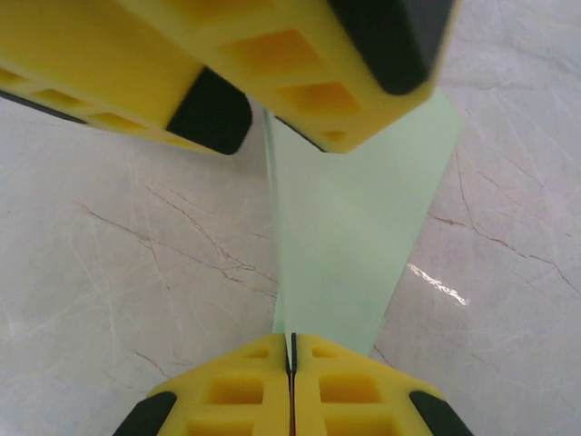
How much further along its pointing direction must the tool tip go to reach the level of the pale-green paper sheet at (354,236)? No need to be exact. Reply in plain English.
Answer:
2 in forward.
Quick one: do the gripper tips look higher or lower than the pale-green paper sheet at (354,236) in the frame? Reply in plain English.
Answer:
The gripper tips are lower in the frame.
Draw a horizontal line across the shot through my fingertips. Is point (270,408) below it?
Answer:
Yes.
